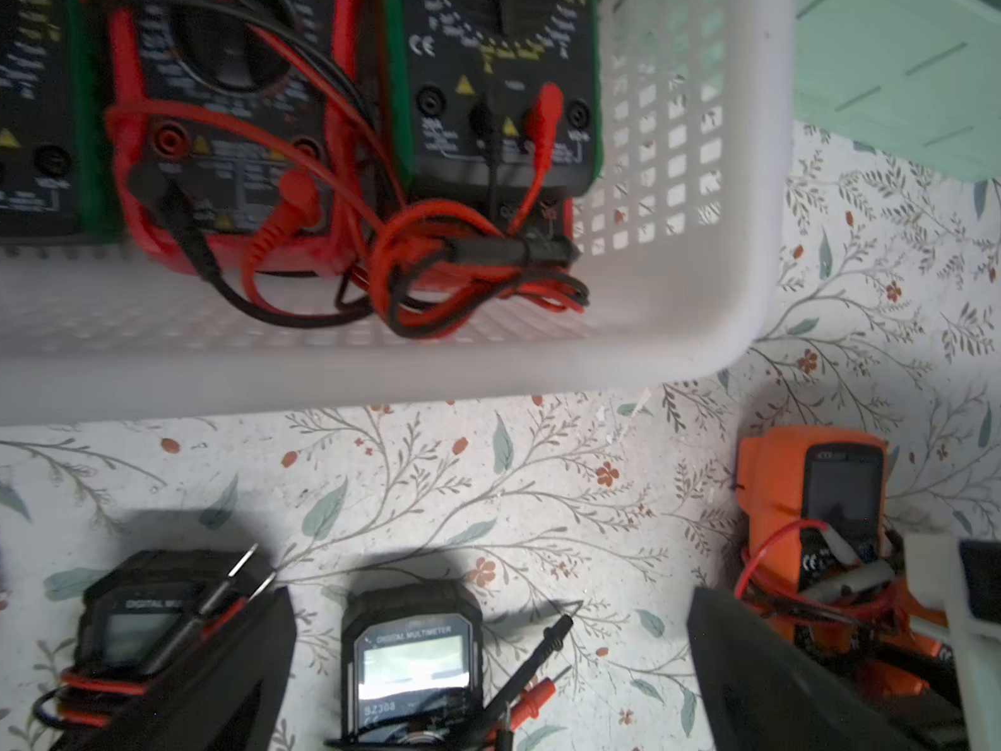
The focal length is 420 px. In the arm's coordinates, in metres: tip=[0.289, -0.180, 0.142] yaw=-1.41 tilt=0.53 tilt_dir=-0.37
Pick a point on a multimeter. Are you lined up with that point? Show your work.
Multimeter: pixel (412, 631)
Going straight down, the gripper lands at: (413, 473)
Error right in the image ≈ -0.004 m
Error up in the image ≈ -0.061 m
Image right, in the arm's axes = (cos(yaw), sin(yaw)) = (cos(-1.41), sin(-1.41)) = (0.160, -0.987)
Image up, in the arm's axes = (-sin(yaw), cos(yaw)) = (0.987, 0.160)
Move = error right * image right + error up * image up = -0.004 * (0.160, -0.987) + (-0.061) * (0.987, 0.160) = (-0.061, -0.006) m
New position = tip + move = (0.289, -0.180) + (-0.061, -0.006) = (0.228, -0.186) m
Length of the move = sqrt((-0.061)^2 + (-0.006)^2) = 0.061 m
Lined up (within 0.02 m)? 0.061 >= 0.02, so no
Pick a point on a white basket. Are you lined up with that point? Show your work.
White basket: pixel (702, 44)
Going straight down, the gripper lands at: (413, 473)
Error right in the image ≈ 0.093 m
Error up in the image ≈ 0.160 m
Image right, in the arm's axes = (cos(yaw), sin(yaw)) = (cos(-1.41), sin(-1.41)) = (0.160, -0.987)
Image up, in the arm's axes = (-sin(yaw), cos(yaw)) = (0.987, 0.160)
Move = error right * image right + error up * image up = 0.093 * (0.160, -0.987) + 0.160 * (0.987, 0.160) = (0.173, -0.066) m
New position = tip + move = (0.289, -0.180) + (0.173, -0.066) = (0.462, -0.246) m
Length of the move = sqrt(0.173^2 + (-0.066)^2) = 0.185 m
Lined up (within 0.02 m)? 0.185 >= 0.02, so no
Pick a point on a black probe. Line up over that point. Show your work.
Black probe: pixel (185, 631)
Going straight down, the gripper lands at: (413, 473)
Error right in the image ≈ -0.090 m
Error up in the image ≈ -0.042 m
Image right, in the arm's axes = (cos(yaw), sin(yaw)) = (cos(-1.41), sin(-1.41)) = (0.160, -0.987)
Image up, in the arm's axes = (-sin(yaw), cos(yaw)) = (0.987, 0.160)
Move = error right * image right + error up * image up = -0.090 * (0.160, -0.987) + (-0.042) * (0.987, 0.160) = (-0.056, 0.082) m
New position = tip + move = (0.289, -0.180) + (-0.056, 0.082) = (0.233, -0.098) m
Length of the move = sqrt((-0.056)^2 + 0.082^2) = 0.099 m
Lined up before moving (within 0.02 m)? 0.099 >= 0.02, so no
